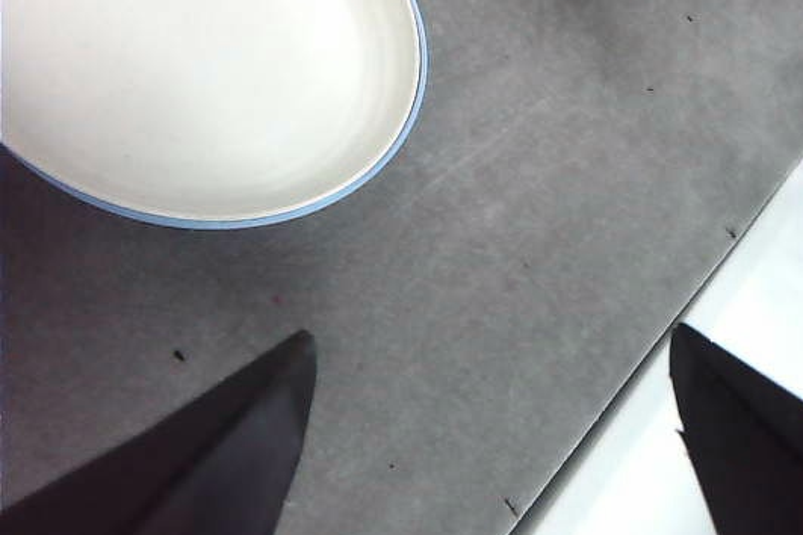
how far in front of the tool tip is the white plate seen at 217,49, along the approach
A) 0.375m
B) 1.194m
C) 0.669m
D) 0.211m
D
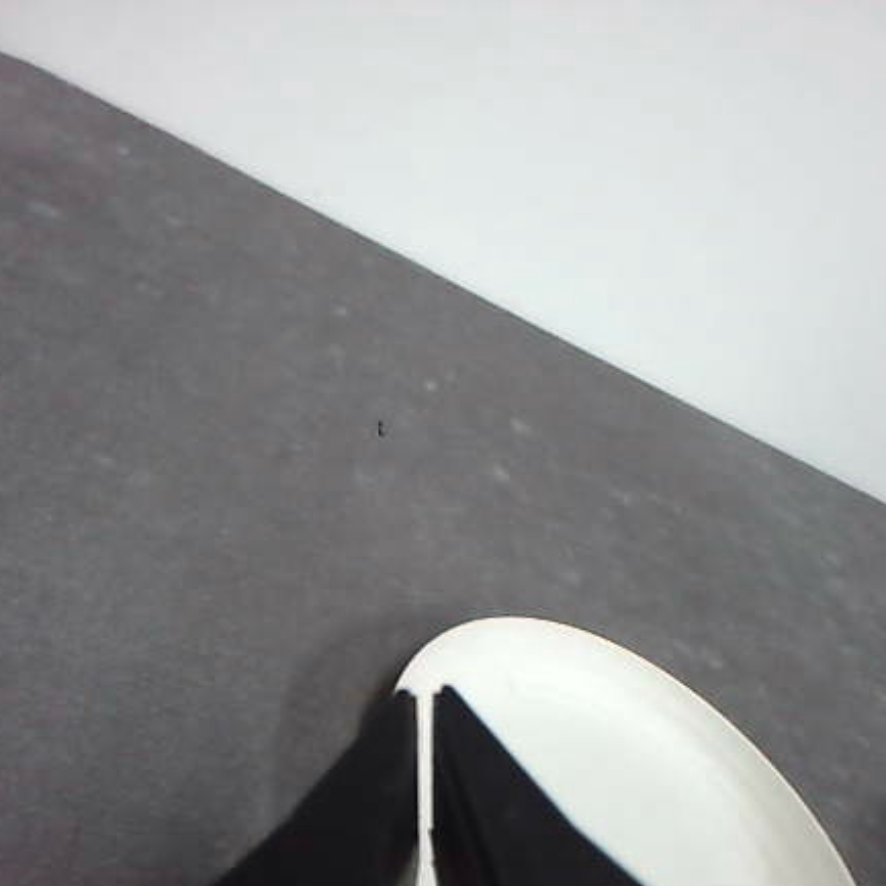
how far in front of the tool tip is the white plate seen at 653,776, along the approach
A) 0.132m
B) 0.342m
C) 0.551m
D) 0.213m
D
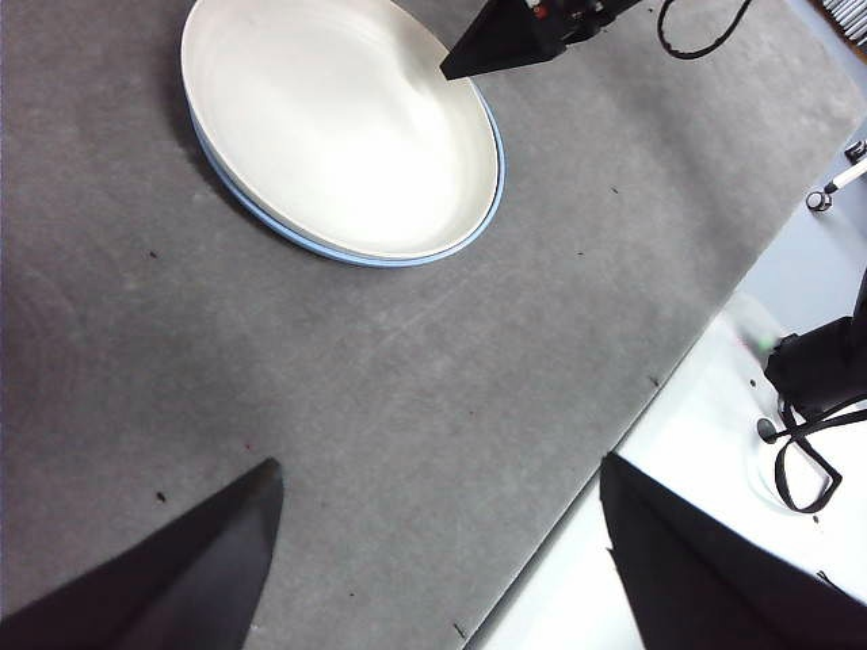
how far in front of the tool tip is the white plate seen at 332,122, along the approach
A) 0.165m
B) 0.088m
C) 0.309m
C
